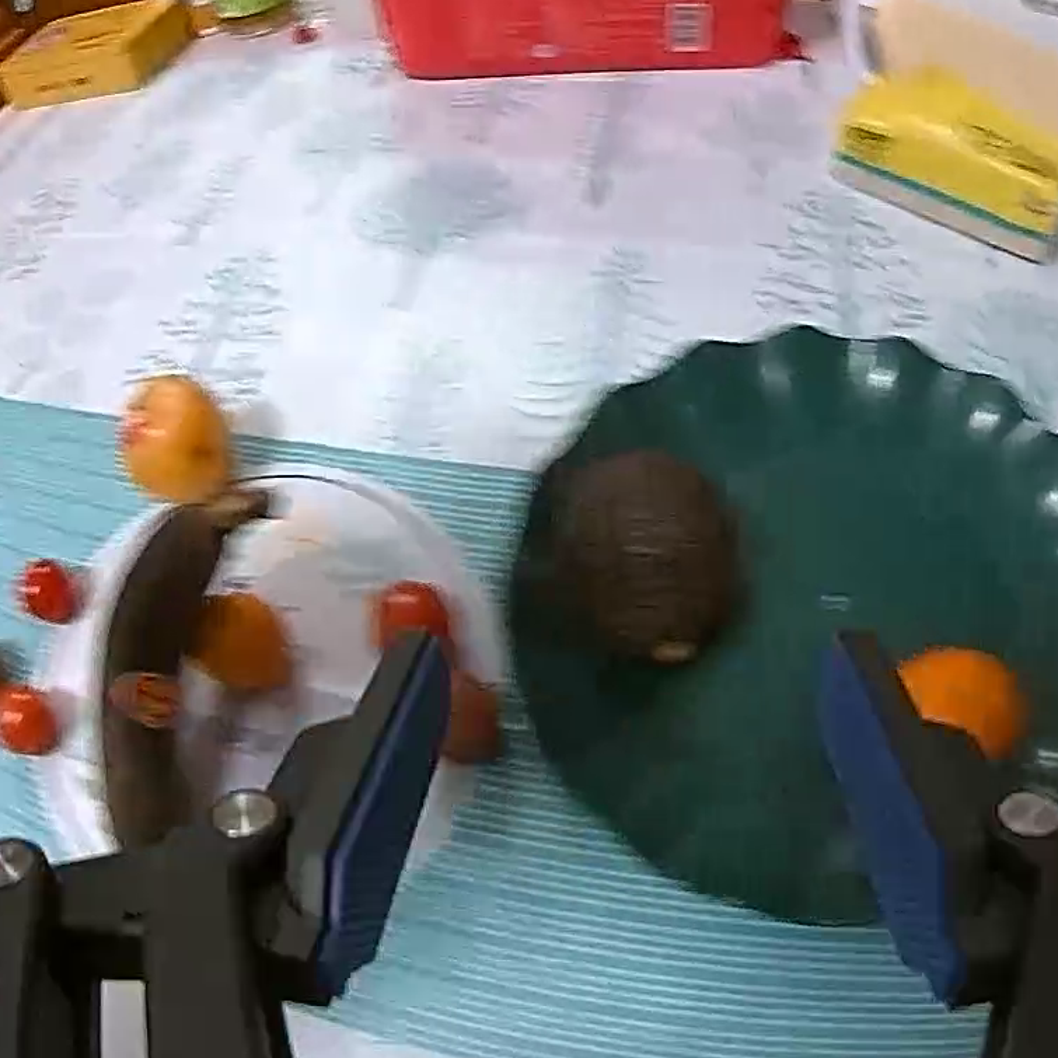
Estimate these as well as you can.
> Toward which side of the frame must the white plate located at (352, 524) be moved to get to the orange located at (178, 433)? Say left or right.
Left.
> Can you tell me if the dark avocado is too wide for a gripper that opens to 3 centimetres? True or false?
True.
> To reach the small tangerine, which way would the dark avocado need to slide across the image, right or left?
Right.
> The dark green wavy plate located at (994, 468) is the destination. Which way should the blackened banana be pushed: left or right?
Right.
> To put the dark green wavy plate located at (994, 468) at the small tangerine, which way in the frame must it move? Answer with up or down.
Down.
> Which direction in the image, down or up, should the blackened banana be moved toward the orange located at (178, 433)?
Up.
